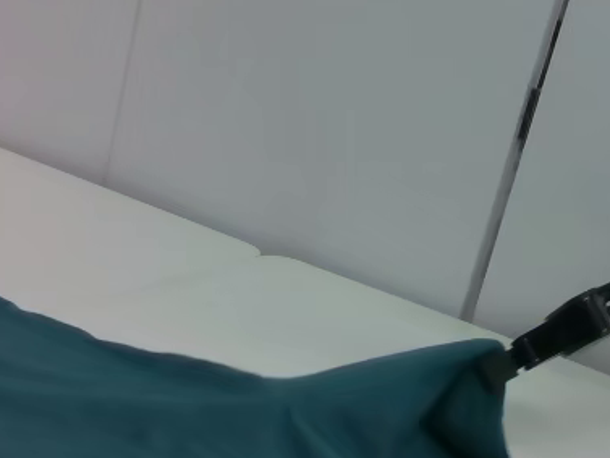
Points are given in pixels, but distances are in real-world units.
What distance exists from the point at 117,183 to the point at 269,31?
21.6 cm

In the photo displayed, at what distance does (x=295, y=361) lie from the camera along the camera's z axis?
0.638 meters

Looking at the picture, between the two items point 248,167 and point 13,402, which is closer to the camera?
point 13,402

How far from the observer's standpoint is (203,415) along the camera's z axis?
50.0 centimetres

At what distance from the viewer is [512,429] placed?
61.1 centimetres

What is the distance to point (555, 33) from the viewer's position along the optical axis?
780 mm

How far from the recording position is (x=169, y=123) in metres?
0.934

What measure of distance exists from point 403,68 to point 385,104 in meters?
0.034

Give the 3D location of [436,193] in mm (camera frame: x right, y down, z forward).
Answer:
(112, -30, 835)

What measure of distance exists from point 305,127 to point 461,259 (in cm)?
18.3

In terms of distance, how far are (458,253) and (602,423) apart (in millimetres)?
216

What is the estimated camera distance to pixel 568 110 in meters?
0.782

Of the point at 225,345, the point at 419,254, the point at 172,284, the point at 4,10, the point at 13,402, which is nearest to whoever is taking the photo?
the point at 13,402

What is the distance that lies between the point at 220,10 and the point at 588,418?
1.581 feet

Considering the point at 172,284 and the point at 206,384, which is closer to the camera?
the point at 206,384

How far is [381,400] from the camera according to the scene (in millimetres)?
500

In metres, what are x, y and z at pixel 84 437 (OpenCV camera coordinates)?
(-0.101, 0.096, 0.460)

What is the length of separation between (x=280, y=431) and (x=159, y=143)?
504mm

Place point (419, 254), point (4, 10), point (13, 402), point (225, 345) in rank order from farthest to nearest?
point (4, 10), point (419, 254), point (225, 345), point (13, 402)

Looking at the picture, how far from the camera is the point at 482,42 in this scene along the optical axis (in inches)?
31.67

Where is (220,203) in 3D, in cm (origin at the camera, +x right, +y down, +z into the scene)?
(-7.8, -2.4, 92.1)

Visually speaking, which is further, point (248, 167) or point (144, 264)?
point (248, 167)

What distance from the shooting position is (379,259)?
0.862m
